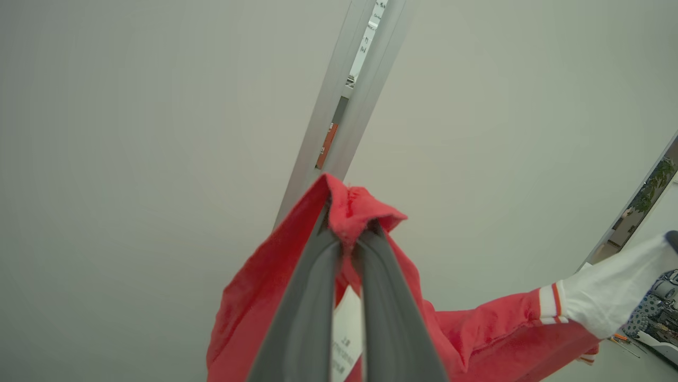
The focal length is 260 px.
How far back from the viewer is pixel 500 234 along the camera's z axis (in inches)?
22.79

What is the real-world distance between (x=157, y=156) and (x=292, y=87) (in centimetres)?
18.8

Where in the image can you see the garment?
(254,297)

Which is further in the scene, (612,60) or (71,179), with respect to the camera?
(612,60)

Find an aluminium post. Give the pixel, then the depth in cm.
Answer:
[366, 101], 37.1 cm

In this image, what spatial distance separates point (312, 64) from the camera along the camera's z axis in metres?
0.33

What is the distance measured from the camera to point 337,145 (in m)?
0.39

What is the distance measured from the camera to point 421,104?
397mm

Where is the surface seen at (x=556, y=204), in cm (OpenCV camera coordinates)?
(52.6, 5.1, 61.0)

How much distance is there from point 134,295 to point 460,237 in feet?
1.92

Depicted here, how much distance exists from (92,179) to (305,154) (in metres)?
0.26

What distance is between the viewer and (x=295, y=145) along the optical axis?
1.195 ft

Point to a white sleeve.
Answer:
[609,297]

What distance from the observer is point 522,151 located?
0.50 meters

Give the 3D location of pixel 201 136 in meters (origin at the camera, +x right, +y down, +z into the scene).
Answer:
(-0.173, -0.059, 0.324)

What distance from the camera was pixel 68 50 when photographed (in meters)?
0.25

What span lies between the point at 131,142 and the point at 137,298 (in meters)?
0.24

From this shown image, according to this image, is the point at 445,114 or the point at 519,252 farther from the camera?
the point at 519,252

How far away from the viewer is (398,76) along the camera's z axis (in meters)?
0.37

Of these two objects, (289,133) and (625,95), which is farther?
(625,95)
